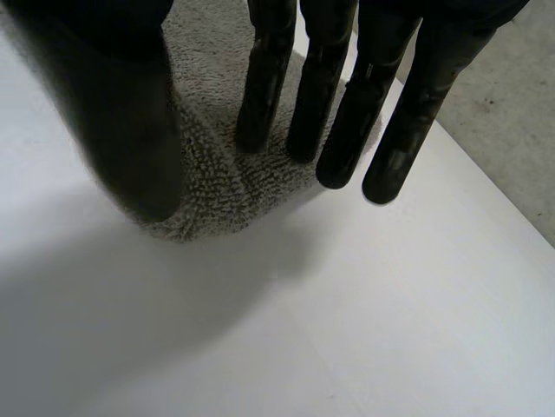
**Question:** What is the depth value of point (526, 195)?
Options: 32.4cm | 54.9cm | 19.2cm
**Answer:** 54.9cm

**Question:** So is point (519, 55) further from the camera than 30cm, would you say?
Options: No | Yes
**Answer:** Yes

**Question:** Between point (519, 241) and point (464, 136), what's the distance?
Options: 8.9cm | 19.1cm
**Answer:** 19.1cm

**Question:** What is the distance between point (526, 195) and point (519, 55), measured point to point?
Options: 21.7cm | 52.8cm | 33.8cm
**Answer:** 21.7cm

**Question:** Along the viewing direction, how far away is point (511, 83)?
Options: 103.1cm | 52.4cm
**Answer:** 52.4cm

**Question:** Estimate the depth separation of point (464, 136) relative to point (519, 241).
Options: 12.4cm | 7.9cm
**Answer:** 7.9cm

**Question:** how far away is point (532, 241) from point (511, 83)
Options: 24.5cm | 46.6cm
**Answer:** 24.5cm

**Question:** I need to know if point (532, 241) is closer than 70cm to the camera.
Options: No | Yes
**Answer:** Yes

